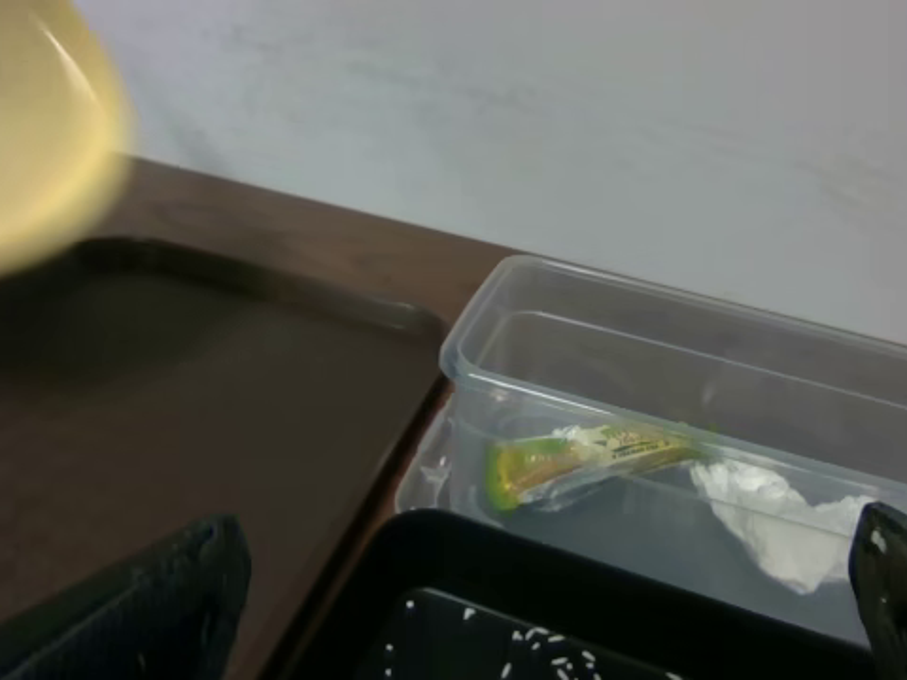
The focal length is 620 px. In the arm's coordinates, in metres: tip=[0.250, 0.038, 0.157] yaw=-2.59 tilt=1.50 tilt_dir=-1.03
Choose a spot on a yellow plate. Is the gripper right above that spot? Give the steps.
Yellow plate: pixel (33, 110)
Spot straight below the gripper: below the image
Error right in the image ~ -0.277 m
Error up in the image ~ 0.283 m
Image right, in the arm's axes = (cos(yaw), sin(yaw)) = (cos(-2.59), sin(-2.59)) = (-0.852, -0.524)
Image up, in the arm's axes = (-sin(yaw), cos(yaw)) = (0.524, -0.852)
Move = error right * image right + error up * image up = -0.277 * (-0.852, -0.524) + 0.283 * (0.524, -0.852) = (0.384, -0.096) m
New position = tip + move = (0.250, 0.038) + (0.384, -0.096) = (0.634, -0.058) m
Distance to move = sqrt(0.384**2 + (-0.096)**2) = 0.396 m
Lined up (within 0.02 m)? 0.396 >= 0.02, so no
